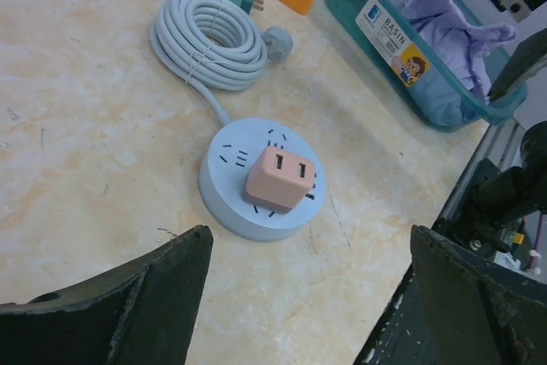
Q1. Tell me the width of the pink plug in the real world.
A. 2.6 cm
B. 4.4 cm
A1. B. 4.4 cm

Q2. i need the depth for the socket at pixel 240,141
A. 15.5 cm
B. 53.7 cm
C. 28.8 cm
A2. C. 28.8 cm

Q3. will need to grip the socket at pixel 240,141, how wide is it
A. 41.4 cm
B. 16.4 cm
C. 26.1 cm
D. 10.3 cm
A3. D. 10.3 cm

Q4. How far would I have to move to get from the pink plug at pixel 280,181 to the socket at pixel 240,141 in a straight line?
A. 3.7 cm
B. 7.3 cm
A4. B. 7.3 cm

